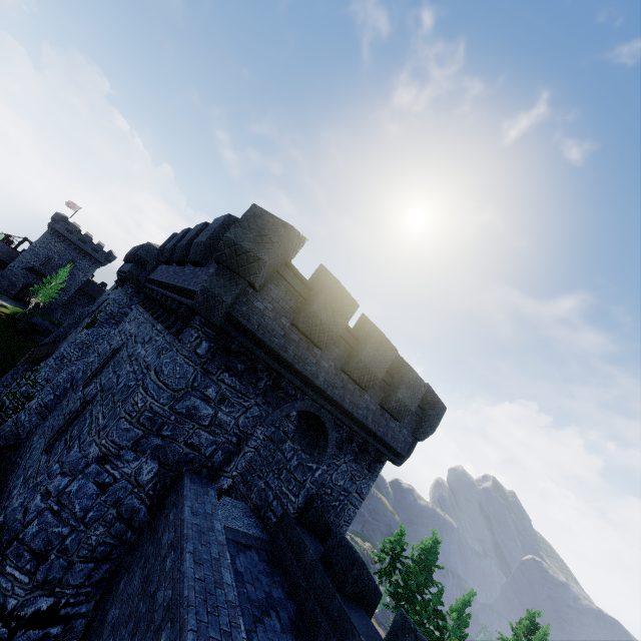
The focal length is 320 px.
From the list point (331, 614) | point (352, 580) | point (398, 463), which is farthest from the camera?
point (398, 463)

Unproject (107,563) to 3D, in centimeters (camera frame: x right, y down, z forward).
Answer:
(-486, 554, 732)

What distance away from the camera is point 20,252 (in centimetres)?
6288

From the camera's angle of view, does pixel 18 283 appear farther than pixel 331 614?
Yes

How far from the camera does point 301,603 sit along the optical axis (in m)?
8.10

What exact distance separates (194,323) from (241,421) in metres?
3.12

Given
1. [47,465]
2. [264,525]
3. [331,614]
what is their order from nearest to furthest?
[331,614] → [47,465] → [264,525]

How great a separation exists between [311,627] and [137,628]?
4.34 meters

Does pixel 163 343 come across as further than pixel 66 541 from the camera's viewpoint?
Yes

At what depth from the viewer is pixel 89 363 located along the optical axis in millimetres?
13984

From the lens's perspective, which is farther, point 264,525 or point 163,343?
point 264,525

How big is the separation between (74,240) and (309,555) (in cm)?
7369

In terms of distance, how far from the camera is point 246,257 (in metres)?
7.96

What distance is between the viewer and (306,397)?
10492 mm

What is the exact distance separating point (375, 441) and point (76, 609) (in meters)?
9.24

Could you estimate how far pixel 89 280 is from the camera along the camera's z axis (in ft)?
217

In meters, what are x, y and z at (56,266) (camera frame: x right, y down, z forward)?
(-50.13, -10.18, 60.88)

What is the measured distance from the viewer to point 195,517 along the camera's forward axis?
21.7 ft

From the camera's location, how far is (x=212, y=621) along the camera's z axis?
4391 millimetres

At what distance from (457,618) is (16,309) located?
227 feet

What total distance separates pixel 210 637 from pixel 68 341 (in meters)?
27.6

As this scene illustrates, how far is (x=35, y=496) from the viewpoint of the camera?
7.03 m

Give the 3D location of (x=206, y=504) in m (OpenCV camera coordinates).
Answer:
(-2.66, 4.30, 7.50)
